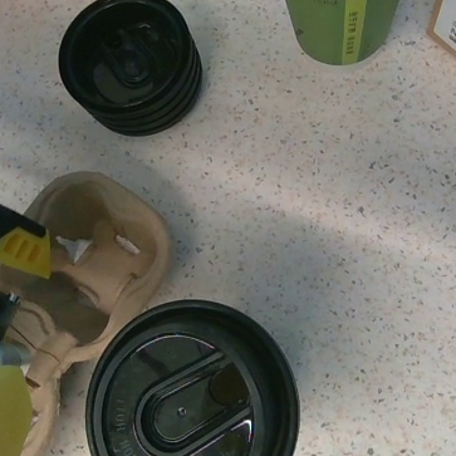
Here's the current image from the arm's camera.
Operator: Assuming they are the same real size, which would fill more of this camera's frame, the brown pulp carrier or the takeout coffee? Format: JSON
Robot: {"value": "the takeout coffee"}
Operator: If you cut the photo vertically between the brown pulp carrier and the takeout coffee, would the takeout coffee be on the left-hand piece? Format: JSON
Robot: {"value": "no"}
Operator: With pixel rows counted downward from the top edge, which has the larger row number, the brown pulp carrier or the takeout coffee? Format: JSON
Robot: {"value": "the takeout coffee"}
Operator: Always grabbing the leftmost remaining item in view, which of the takeout coffee or the brown pulp carrier gets picked second? Format: JSON
Robot: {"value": "the takeout coffee"}
Operator: Of the statements the brown pulp carrier is nearer or the takeout coffee is nearer, regarding closeness to the lens, which one holds? Format: JSON
Robot: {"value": "the takeout coffee is nearer"}
